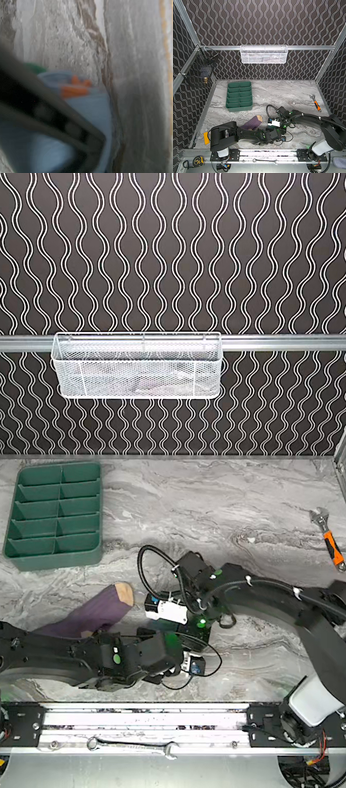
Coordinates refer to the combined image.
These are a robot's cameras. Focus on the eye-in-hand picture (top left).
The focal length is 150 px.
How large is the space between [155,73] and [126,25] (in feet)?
0.09

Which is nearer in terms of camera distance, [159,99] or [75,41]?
[159,99]

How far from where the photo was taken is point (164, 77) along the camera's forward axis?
7.0 centimetres

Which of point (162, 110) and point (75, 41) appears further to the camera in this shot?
point (75, 41)

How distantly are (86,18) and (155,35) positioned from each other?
1.57 inches

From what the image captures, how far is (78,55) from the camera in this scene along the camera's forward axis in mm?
94

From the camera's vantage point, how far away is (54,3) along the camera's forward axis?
0.10 metres

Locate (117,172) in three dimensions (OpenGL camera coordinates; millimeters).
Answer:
(19, -50, -92)

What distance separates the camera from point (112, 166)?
9.3 centimetres

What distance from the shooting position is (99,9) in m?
0.08

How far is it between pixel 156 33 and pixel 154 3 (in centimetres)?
1.2

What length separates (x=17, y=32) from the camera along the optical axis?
0.12 metres

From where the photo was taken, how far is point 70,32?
9.4 centimetres

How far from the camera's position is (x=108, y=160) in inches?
3.70

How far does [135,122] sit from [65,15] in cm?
7.5

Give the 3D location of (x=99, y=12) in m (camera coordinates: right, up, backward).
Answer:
(0.007, 0.039, -0.081)

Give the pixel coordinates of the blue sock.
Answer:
[93,107]
